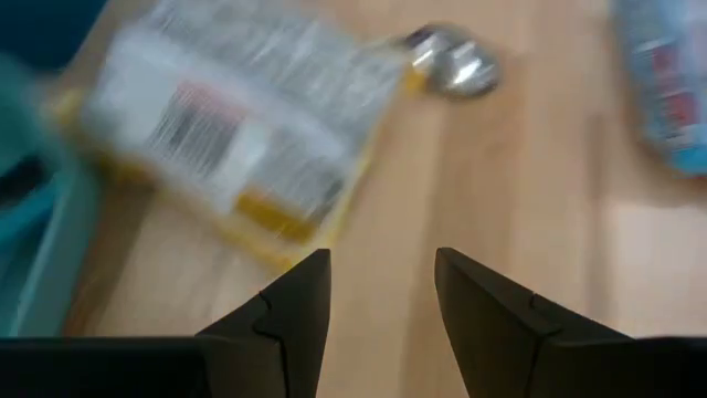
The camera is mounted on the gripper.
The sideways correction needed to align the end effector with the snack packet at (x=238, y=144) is fifty-five millimetres left.
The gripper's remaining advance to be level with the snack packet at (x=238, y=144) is thirty-eight millimetres.
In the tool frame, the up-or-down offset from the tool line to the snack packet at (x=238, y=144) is thirty millimetres up.
